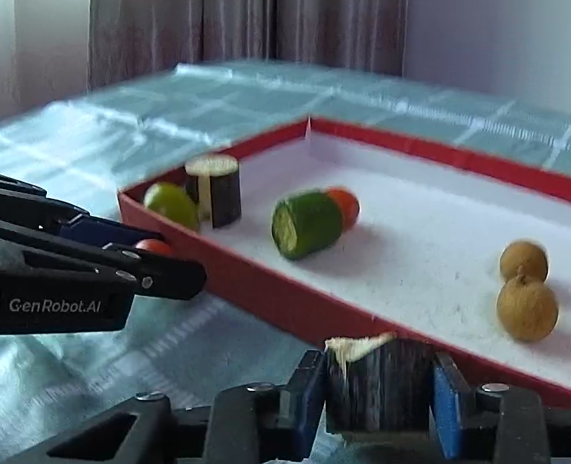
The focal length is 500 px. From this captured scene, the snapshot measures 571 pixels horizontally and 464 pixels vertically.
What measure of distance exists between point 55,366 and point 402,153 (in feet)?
0.877

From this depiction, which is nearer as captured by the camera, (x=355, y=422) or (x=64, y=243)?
(x=355, y=422)

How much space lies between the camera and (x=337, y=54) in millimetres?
1299

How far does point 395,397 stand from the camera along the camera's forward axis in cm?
11.7

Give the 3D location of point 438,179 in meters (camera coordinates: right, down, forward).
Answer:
(0.106, -0.037, 0.338)

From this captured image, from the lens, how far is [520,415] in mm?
76

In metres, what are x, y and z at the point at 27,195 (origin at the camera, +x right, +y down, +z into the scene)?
(-0.116, -0.017, 0.202)

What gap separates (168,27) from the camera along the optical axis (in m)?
1.016

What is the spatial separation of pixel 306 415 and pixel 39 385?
14.5cm

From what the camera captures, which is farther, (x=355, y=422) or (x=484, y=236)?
(x=484, y=236)

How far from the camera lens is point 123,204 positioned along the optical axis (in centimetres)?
26.9

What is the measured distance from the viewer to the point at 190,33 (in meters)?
1.004

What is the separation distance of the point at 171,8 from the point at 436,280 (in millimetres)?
962

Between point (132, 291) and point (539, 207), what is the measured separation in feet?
0.851

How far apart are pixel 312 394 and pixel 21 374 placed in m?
0.153

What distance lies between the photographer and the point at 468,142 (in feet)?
1.467

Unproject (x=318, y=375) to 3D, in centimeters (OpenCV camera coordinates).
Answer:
(0.7, 3.4, 11.7)

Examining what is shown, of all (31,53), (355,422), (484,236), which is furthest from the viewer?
(31,53)

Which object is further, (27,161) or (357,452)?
(27,161)

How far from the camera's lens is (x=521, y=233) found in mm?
285

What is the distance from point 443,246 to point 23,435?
234 millimetres

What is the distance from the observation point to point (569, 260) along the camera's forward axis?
257 mm

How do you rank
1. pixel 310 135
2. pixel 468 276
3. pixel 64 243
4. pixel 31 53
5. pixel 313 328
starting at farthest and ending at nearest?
pixel 31 53, pixel 310 135, pixel 468 276, pixel 313 328, pixel 64 243
